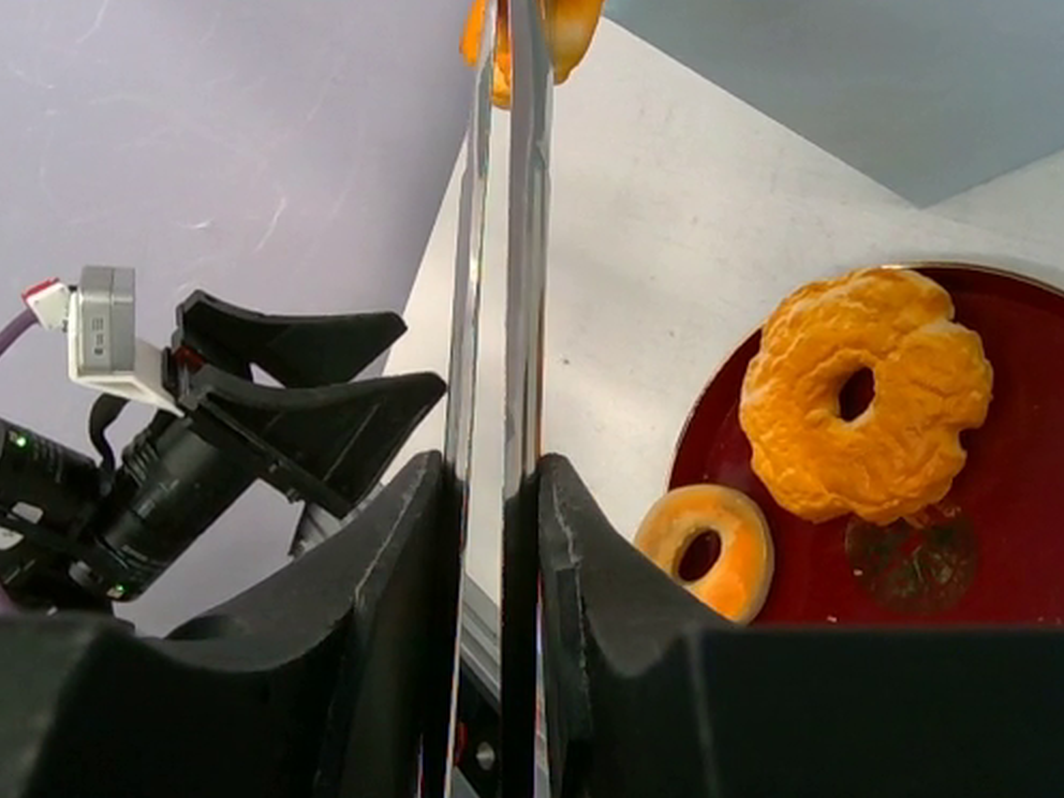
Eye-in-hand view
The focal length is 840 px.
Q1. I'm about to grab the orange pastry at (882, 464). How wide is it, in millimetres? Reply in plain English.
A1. Measured across, the orange pastry at (882, 464) comes to 134 mm.

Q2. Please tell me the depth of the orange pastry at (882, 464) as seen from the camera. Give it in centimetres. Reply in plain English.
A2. Seen from the camera, the orange pastry at (882, 464) lies at a depth of 42 cm.

